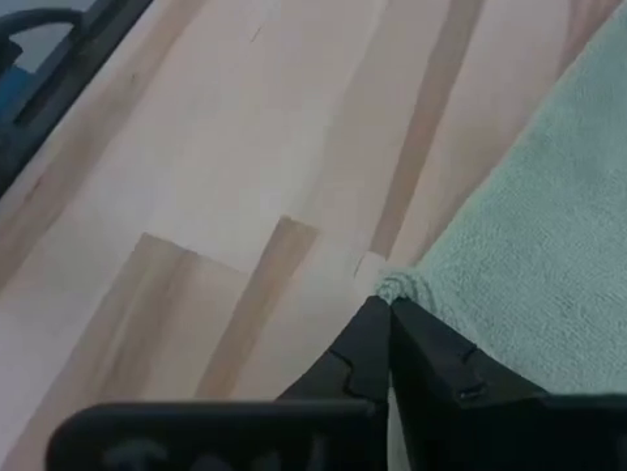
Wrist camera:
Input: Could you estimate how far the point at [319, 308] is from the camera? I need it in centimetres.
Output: about 15.2 centimetres
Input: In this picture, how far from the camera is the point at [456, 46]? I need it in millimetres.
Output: about 194 millimetres
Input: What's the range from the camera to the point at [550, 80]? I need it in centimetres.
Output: about 18.8 centimetres
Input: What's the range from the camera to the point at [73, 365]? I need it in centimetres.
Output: about 14.5 centimetres
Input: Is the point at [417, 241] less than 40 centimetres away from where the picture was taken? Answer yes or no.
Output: yes
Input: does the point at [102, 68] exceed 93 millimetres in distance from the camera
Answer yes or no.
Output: yes
